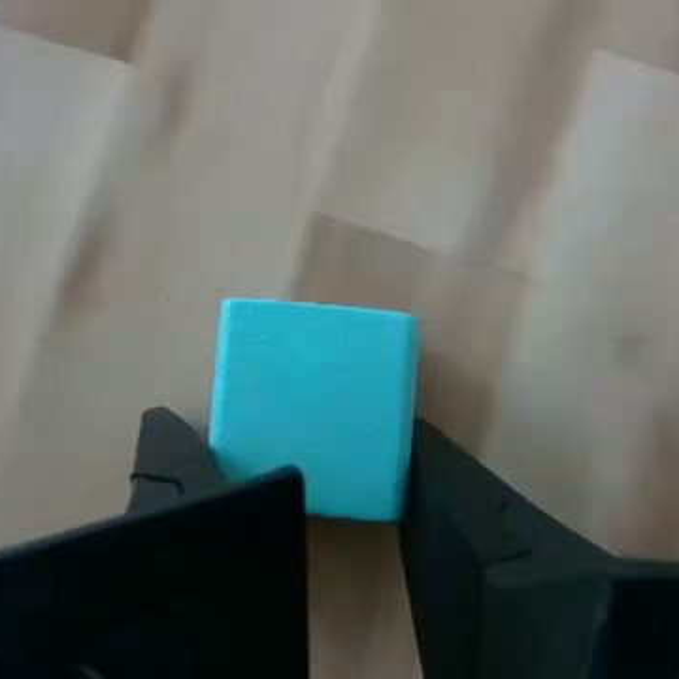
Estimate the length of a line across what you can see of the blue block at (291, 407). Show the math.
Physical size ~ 3.0 cm
Edges: (214, 400), (411, 418)
Apparent size = sqrt((411 - 214)**2 + (418 - 400)**2) = 198 px
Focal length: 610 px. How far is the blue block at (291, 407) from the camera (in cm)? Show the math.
Distance = focal length * physical size / apparent size = 610 * 3.0 / 198 = 9.2 cm
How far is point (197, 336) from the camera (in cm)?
11.7
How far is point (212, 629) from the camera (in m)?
0.060
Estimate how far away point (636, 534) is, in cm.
11.4
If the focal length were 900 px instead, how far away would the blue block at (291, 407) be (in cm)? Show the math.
Distance = focal length * physical size / apparent size = 900 * 3.0 / 198 = 13.6 cm
